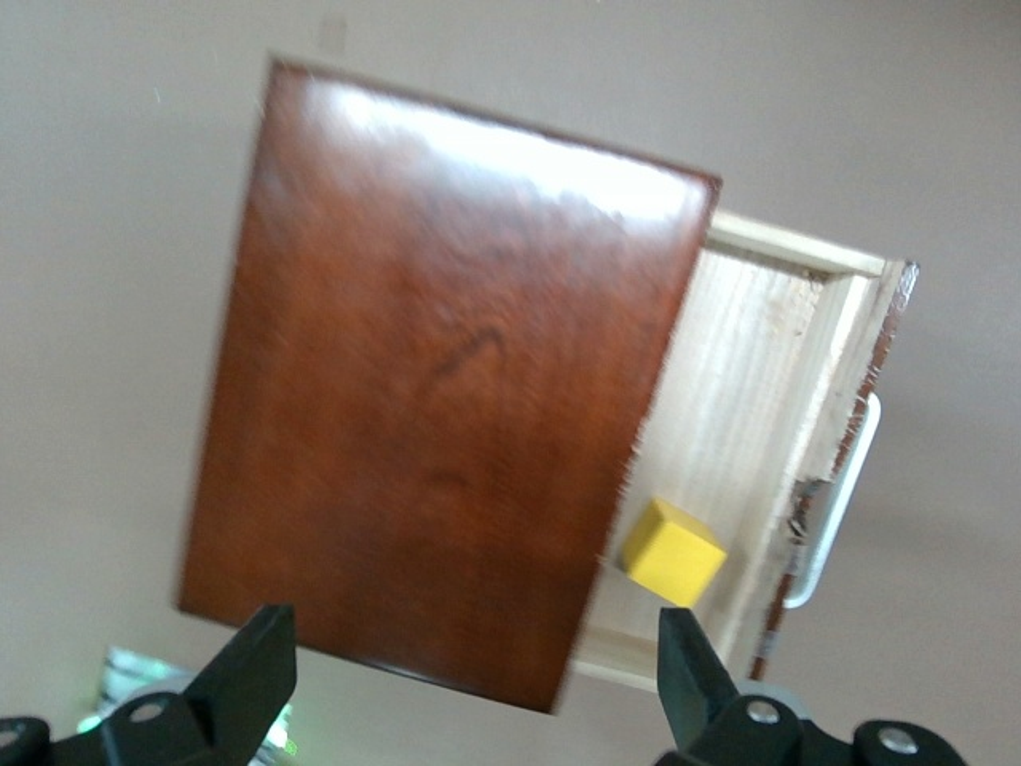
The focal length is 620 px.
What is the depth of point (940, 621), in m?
0.59
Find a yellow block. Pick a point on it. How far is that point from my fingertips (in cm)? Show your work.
Where the fingertips would meet: at (476, 623), depth: about 16.4 cm
Yellow block: at (672, 554), depth: about 40.9 cm
Ahead = object depth - fingertip depth = 40.9 - 16.4 = 24.5 cm
Right of the fingertips: about 11.4 cm
Down from the fingertips: about 4.7 cm
Total distance = sqrt(ahead^2 + right^2 + down^2) = sqrt(24.5^2 + 11.4^2 + 4.7^2) = 27.4 cm
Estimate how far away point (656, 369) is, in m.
0.35
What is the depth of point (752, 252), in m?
0.42
